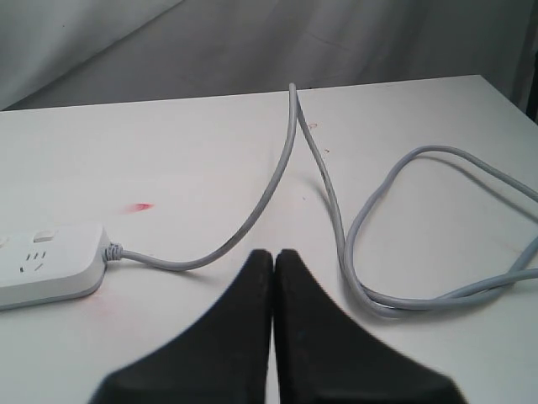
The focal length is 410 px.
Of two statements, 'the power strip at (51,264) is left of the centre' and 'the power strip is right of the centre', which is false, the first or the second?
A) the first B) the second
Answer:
B
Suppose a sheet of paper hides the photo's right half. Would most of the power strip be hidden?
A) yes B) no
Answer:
B
